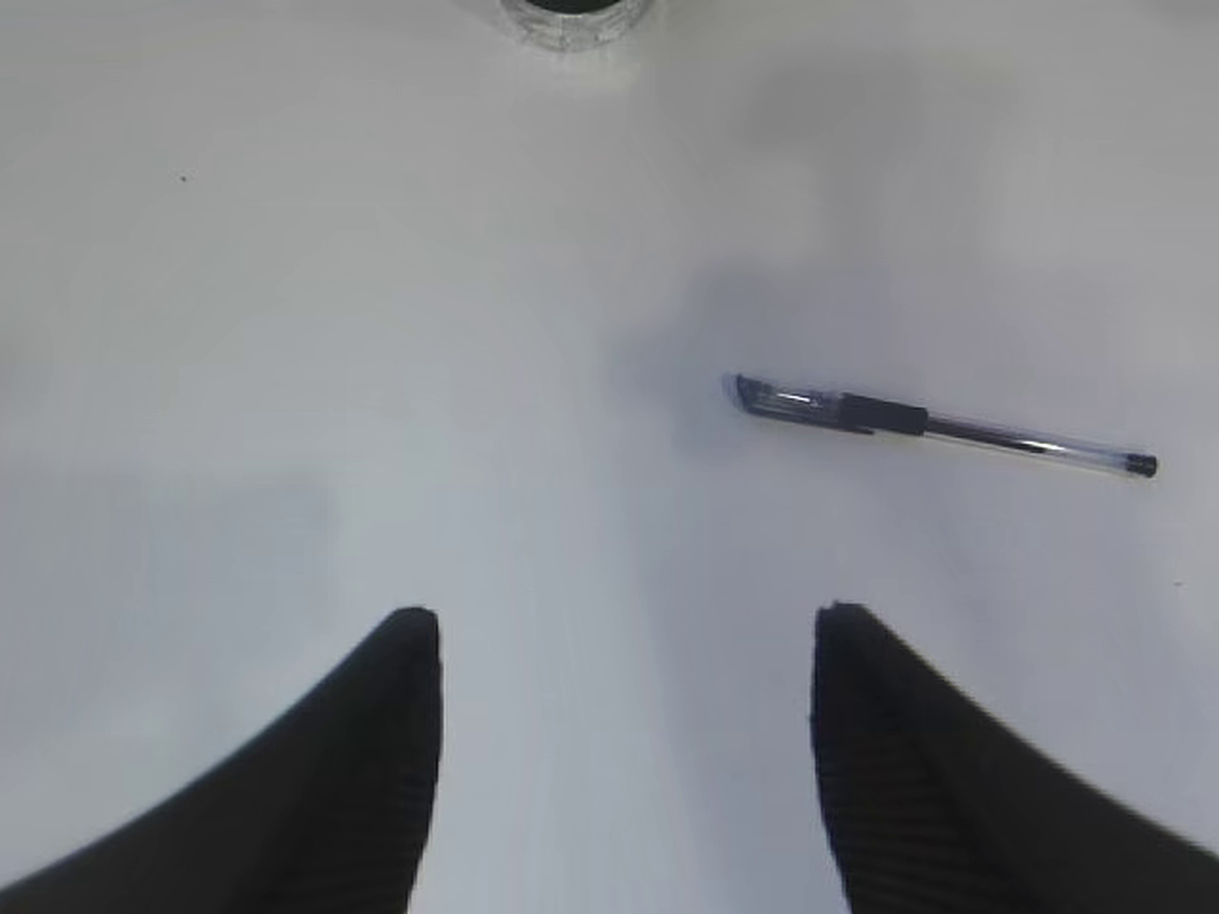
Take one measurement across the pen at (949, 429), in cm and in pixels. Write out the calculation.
Actual size ≈ 15.2 cm
Endpoints: (728, 392), (1157, 464)
Size in pixels = √((1157 - 728)² + (464 - 392)²) = 435 px
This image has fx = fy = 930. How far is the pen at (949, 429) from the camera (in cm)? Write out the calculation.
Depth = focal length · actual size / size in pixels = 930 · 15.2 / 435 = 32.5 cm
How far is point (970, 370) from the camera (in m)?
0.340
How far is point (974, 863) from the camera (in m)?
0.071
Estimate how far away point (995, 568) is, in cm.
32.5
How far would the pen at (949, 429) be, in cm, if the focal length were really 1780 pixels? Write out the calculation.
Depth = focal length · actual size / size in pixels = 1780 · 15.2 / 435 = 62.2 cm
